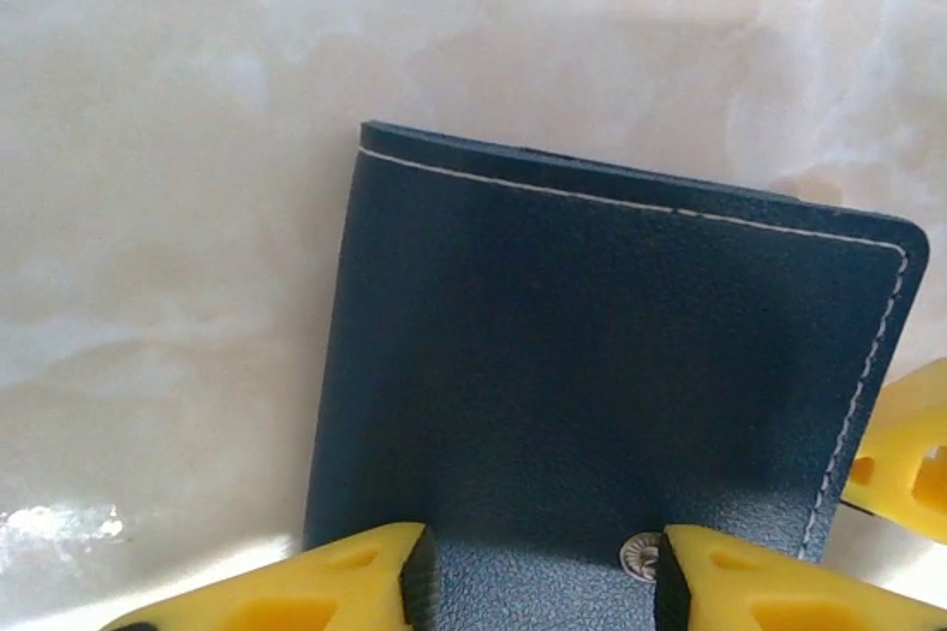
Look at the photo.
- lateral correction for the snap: Right
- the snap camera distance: 0.09 meters
